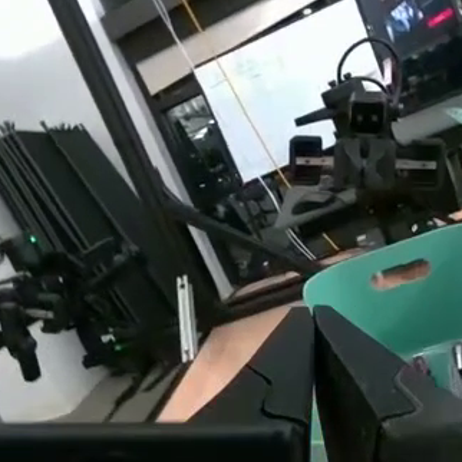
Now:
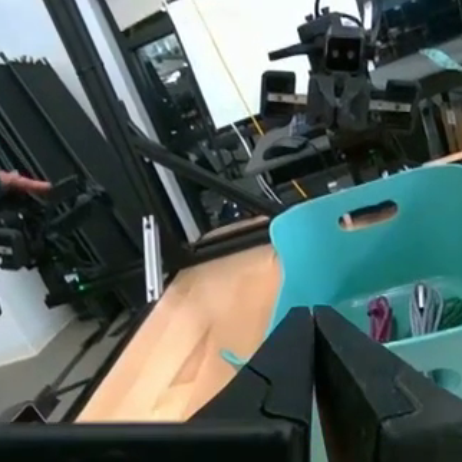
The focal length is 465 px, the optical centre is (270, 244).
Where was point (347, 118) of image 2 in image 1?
[374, 178]
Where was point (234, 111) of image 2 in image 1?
[260, 164]
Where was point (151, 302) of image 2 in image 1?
[186, 361]
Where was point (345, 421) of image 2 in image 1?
on the gripper
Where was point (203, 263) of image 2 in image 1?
[236, 320]
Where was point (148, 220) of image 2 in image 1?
[182, 280]
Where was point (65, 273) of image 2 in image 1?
[102, 333]
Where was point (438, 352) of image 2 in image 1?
out of view
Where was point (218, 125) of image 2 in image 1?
[245, 179]
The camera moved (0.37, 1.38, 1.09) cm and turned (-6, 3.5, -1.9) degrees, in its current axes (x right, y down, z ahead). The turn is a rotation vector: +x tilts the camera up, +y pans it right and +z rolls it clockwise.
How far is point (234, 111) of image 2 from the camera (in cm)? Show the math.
In image 1: (260, 164)
Lens distortion: small
Corrected for the turn = (260, 164) rotated by (6, -3.5, 1.9) degrees = (234, 112)
Shift in y = 112 - 111 = 1 px, too small to triangulate
Estimated depth ≈ 314.1 cm
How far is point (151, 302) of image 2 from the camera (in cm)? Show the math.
In image 1: (186, 361)
Lens distortion: small
Corrected for the turn = (186, 361) rotated by (6, -3.5, 1.9) degrees = (155, 308)
Shift in y = 308 - 302 = 6 px, too small to triangulate
Estimated depth ≈ 72.8 cm
